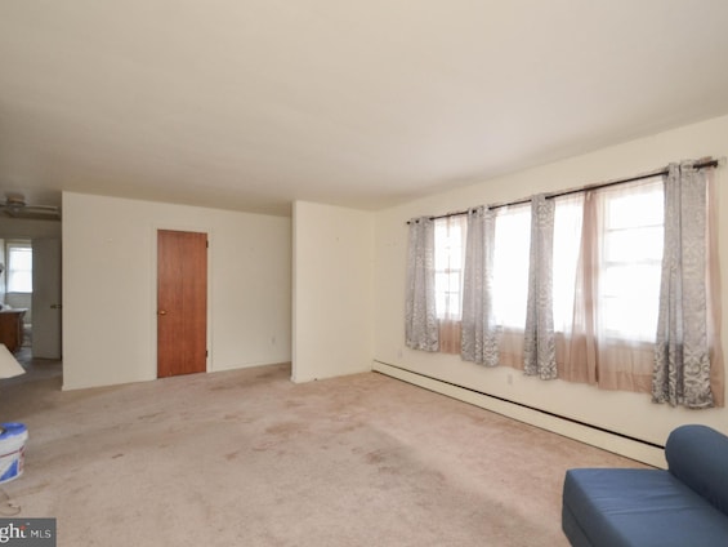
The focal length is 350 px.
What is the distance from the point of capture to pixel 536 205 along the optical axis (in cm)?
338

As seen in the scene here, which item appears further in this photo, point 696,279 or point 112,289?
point 112,289

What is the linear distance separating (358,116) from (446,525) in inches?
104

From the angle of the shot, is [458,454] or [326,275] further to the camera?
[326,275]

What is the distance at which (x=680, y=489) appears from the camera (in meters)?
1.65

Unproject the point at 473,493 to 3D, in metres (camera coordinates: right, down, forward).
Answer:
(0.73, 1.45, 2.30)

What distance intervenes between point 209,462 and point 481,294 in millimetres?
2987

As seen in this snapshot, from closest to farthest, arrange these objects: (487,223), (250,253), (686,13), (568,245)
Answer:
(686,13) < (568,245) < (487,223) < (250,253)

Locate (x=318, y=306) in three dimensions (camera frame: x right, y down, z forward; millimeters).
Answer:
(-661, 492, 5346)

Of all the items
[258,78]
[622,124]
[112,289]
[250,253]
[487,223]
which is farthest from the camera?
[250,253]

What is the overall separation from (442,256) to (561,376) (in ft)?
6.45

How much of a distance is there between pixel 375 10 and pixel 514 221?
2.70m

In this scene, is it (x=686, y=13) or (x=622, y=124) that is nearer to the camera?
(x=686, y=13)

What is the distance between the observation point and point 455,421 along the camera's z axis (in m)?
3.56

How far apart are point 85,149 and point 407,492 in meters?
3.83

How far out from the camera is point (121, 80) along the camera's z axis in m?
2.12

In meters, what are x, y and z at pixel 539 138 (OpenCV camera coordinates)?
(1.42, -1.08, 2.80)

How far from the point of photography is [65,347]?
187 inches

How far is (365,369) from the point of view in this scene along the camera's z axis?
575 centimetres

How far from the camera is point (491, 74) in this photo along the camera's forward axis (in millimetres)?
1939

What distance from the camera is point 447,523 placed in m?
2.02

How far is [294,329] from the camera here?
5.13 meters

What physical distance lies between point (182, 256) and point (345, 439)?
3.90 metres
